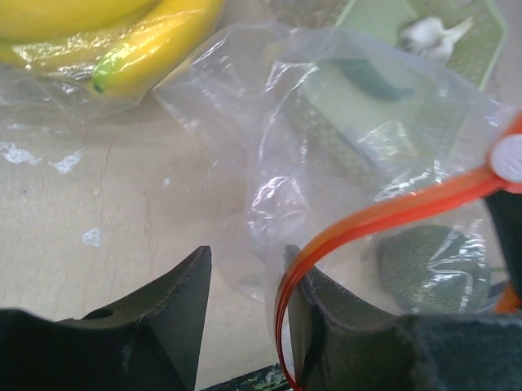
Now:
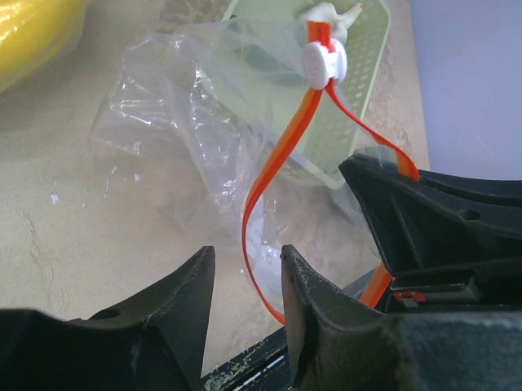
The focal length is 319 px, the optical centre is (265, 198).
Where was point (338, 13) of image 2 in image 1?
[444, 28]
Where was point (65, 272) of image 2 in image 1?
[166, 244]
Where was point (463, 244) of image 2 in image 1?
out of view
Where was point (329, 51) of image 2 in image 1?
moved
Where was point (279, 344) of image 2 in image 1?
hidden
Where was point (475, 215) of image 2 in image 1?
moved
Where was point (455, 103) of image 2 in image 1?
out of view
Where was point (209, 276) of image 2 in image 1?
on the gripper
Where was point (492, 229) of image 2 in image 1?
out of view
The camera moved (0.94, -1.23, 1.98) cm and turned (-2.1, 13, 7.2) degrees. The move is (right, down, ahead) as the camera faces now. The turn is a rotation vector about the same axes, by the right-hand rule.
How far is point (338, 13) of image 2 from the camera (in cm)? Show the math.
Match in image 1: (444, 28)
Lens distortion: small
Corrected for the turn = (444, 28) rotated by (2.1, -13, -7.2) degrees = (340, 13)
Parallax in x = 340 - 338 = 2 px, too small to triangulate
Depth: about 46.0 cm
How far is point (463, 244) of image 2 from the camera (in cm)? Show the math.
Match in image 1: out of view, so can't triangulate
Depth: about 16.8 cm
